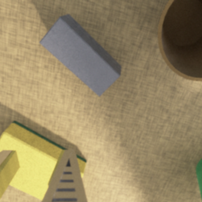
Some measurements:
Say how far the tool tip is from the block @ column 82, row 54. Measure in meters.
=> 0.175
